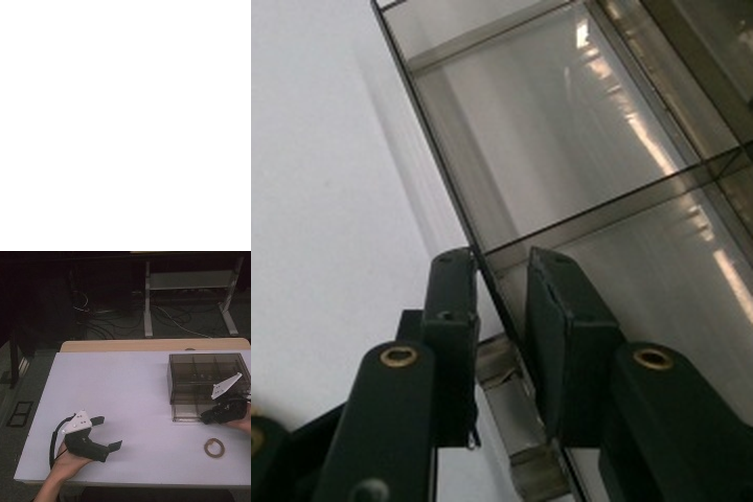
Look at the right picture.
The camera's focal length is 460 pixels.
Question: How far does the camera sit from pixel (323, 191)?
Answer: approximately 13.7 cm

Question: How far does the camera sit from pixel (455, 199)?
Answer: approximately 13.3 cm

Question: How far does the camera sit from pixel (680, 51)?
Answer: approximately 13.6 cm

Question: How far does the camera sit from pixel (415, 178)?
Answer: approximately 13.7 cm

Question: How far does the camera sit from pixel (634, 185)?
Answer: approximately 13.2 cm

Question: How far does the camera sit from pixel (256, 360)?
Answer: approximately 12.2 cm

